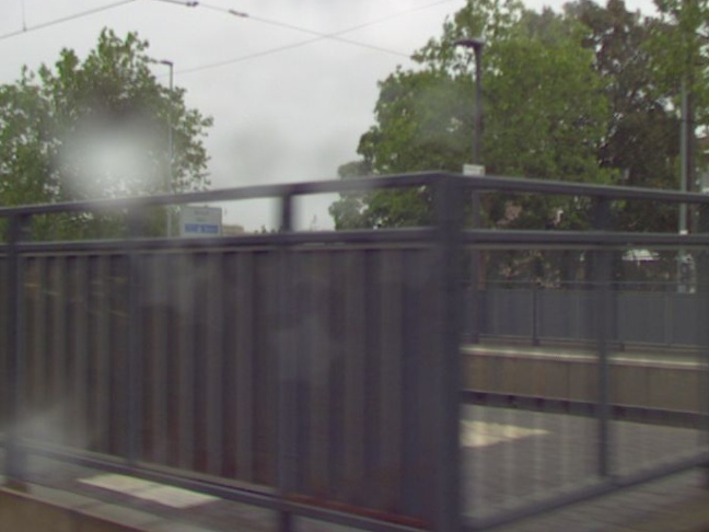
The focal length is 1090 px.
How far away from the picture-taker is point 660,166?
38707mm

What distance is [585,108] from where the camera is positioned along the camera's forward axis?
33892 millimetres

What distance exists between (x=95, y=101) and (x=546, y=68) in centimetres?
2774

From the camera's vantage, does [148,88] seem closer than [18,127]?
No

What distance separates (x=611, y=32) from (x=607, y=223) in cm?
759

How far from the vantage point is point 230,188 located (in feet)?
145

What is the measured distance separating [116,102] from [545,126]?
28.2m

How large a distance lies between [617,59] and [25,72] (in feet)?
88.0

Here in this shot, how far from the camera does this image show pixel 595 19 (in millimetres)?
40773

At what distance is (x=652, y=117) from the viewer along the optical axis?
39583 millimetres

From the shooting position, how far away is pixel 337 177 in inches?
1810

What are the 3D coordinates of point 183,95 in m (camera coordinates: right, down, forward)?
(-8.30, -8.00, 52.17)

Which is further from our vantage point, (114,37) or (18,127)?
(114,37)

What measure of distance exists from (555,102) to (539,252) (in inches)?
336

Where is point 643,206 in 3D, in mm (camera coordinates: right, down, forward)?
(9823, -2001, 37643)

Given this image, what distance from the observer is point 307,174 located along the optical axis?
9.60 ft

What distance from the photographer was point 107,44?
49321 mm

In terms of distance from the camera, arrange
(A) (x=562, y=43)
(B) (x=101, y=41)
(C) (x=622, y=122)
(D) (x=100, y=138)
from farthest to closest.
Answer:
(B) (x=101, y=41) > (D) (x=100, y=138) > (C) (x=622, y=122) > (A) (x=562, y=43)

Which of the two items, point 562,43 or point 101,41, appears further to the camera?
point 101,41

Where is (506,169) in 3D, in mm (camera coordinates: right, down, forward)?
(4390, -2756, 31898)

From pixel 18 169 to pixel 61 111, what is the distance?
4518 millimetres

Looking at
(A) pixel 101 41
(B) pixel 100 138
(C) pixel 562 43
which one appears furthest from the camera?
(A) pixel 101 41

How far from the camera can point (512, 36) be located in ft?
104
